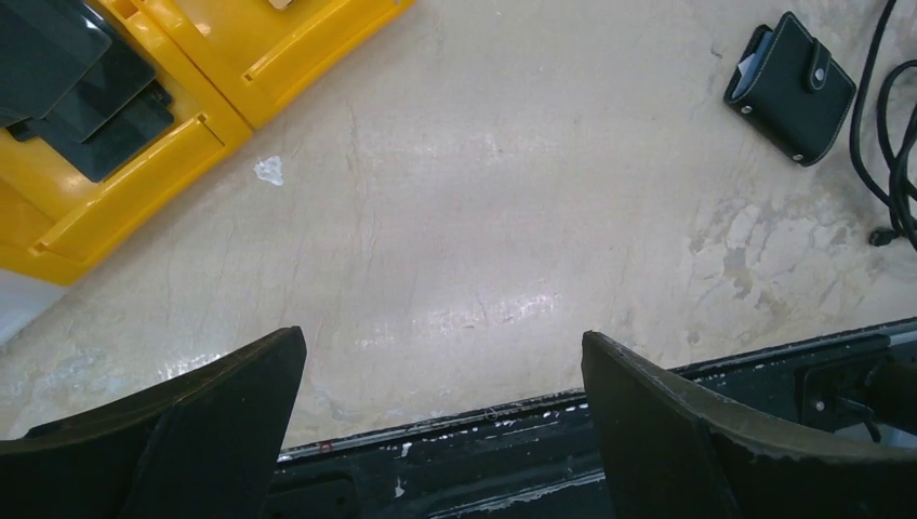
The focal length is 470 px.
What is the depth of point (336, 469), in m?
0.312
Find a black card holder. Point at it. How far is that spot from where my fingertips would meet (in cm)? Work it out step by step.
Where the fingertips would meet: pixel (440, 340), depth ≈ 14.8 cm
Black card holder: pixel (794, 102), depth ≈ 36.5 cm
Forward = object depth − fingertip depth = 36.5 − 14.8 = 21.7 cm
Right of the fingertips ≈ 26.9 cm
Down from the fingertips ≈ -15.3 cm
Straight-line distance = √(forward² + right² + down²) = √(21.7² + 26.9² + (-15.3)²) = 37.8 cm
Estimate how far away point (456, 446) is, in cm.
33.9
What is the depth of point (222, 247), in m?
0.274
